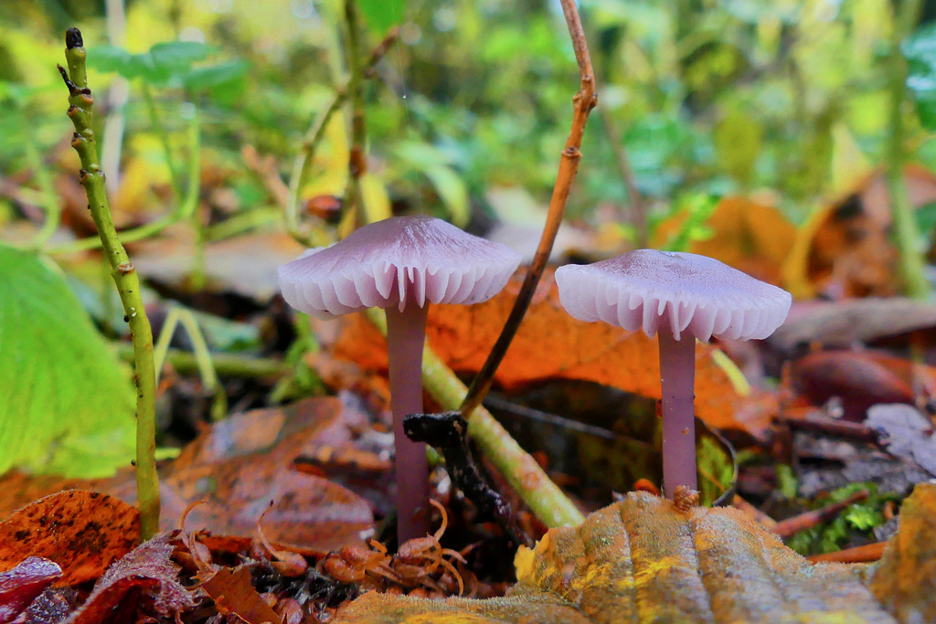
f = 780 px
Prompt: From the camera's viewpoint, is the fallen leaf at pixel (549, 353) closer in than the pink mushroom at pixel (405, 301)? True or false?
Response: false

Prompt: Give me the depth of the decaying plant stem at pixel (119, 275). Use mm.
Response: The camera is 113 mm from the decaying plant stem at pixel (119, 275).

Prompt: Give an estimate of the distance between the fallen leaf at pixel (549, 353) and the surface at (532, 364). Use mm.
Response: About 5 mm.

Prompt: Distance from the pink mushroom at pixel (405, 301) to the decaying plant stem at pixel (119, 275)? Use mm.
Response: Somewhere around 45 mm.

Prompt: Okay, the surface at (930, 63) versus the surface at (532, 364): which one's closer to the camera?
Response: The surface at (532, 364) is nearer.

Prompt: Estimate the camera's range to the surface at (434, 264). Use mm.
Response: Somewhere near 119 mm.

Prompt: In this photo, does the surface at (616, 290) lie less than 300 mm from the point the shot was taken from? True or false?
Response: true

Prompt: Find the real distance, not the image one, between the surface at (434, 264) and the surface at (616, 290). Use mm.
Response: The distance is about 28 mm.

